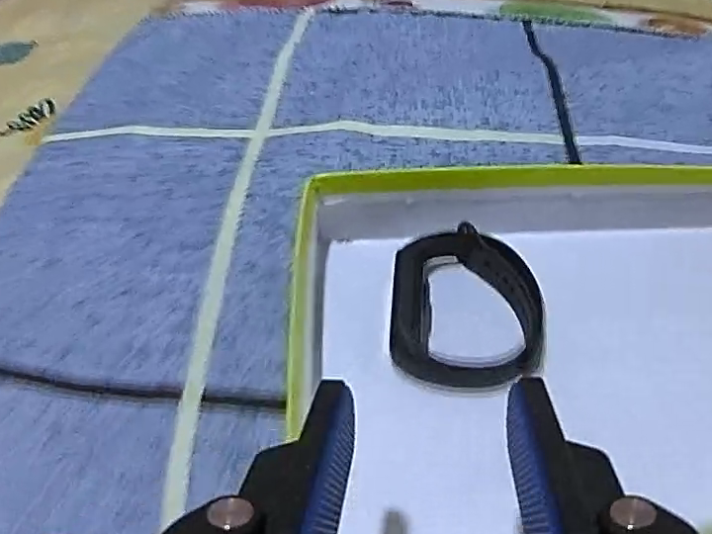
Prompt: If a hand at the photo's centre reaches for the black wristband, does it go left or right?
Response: right

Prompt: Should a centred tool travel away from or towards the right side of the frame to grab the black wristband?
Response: towards

